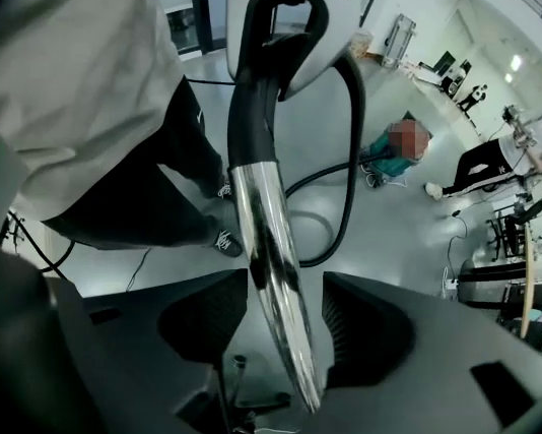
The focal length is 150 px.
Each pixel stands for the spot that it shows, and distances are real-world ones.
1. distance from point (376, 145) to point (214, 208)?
120.8 cm.
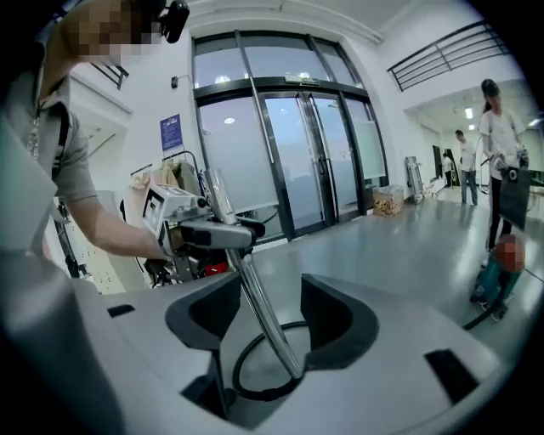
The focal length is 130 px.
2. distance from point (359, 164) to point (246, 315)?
288.9 cm.
